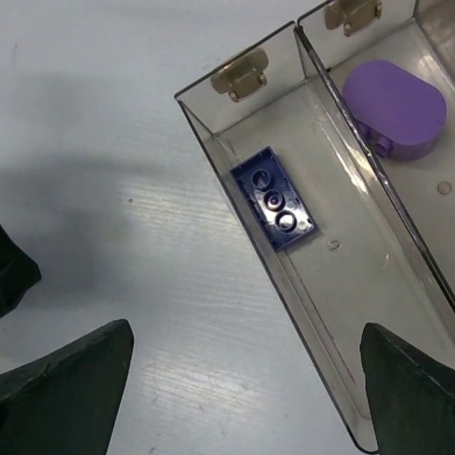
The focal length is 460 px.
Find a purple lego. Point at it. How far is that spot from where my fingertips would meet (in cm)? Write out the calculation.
Where the fingertips would meet: pixel (244, 333), depth ≈ 14.9 cm
Purple lego: pixel (399, 111), depth ≈ 26.3 cm
Forward = object depth − fingertip depth = 26.3 − 14.9 = 11.4 cm
Right of the fingertips ≈ 8.5 cm
Down from the fingertips ≈ -11.4 cm
Straight-line distance = √(forward² + right² + down²) = √(11.4² + 8.5² + (-11.4)²) = 18.2 cm
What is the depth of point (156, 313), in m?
0.324
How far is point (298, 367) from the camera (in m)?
0.302
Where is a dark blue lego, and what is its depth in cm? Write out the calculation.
Location: (268, 189)
Opposite edges: (250, 158), (296, 240)
Apparent size = √((296 − 250)² + (240 − 158)²) = 94 px
Actual size ≈ 6.3 cm
Depth = focal length × actual size / apparent size = 460 × 6.3 / 94 = 30.8 cm
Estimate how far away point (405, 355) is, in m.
0.110
